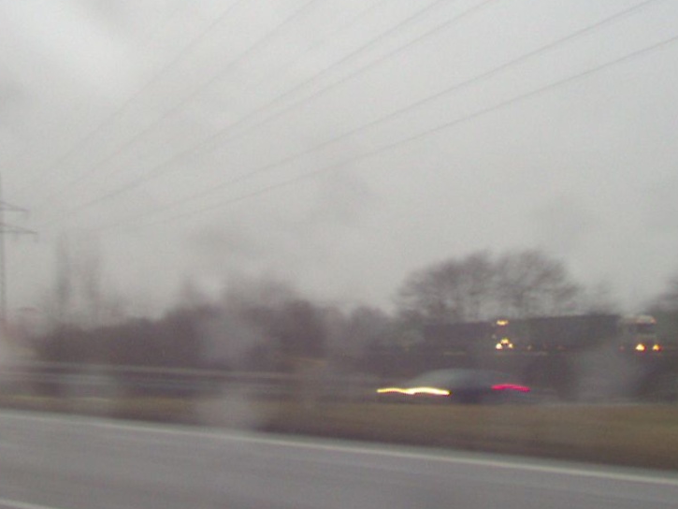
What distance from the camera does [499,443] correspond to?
10938 millimetres

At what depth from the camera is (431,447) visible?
10838 millimetres

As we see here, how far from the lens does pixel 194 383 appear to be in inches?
1391

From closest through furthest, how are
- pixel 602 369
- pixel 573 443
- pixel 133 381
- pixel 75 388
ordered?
pixel 573 443 → pixel 75 388 → pixel 133 381 → pixel 602 369

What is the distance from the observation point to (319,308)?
3902 centimetres

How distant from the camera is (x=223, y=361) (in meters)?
37.2

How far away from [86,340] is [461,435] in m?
29.9

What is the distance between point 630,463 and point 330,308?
29775mm

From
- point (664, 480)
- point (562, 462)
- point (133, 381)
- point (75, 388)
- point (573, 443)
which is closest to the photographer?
point (664, 480)

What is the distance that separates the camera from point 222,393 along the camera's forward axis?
32067 mm

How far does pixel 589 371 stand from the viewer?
79.3 meters

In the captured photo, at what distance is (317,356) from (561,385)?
1585 inches

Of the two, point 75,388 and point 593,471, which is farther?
point 75,388

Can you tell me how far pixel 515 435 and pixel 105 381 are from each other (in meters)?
26.8

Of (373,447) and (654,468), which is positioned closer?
(654,468)

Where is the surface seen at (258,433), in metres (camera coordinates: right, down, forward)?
(-1.09, 2.33, 12.31)

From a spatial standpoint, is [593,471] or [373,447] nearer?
[593,471]

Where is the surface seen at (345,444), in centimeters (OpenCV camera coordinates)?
(7, 227, 1139)

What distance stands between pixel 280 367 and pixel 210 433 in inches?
1016

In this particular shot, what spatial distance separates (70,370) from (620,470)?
1169 inches

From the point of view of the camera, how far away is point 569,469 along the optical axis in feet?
31.9

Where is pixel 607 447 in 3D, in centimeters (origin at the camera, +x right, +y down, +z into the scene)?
(289, 204, 1017)

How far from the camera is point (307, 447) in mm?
11268
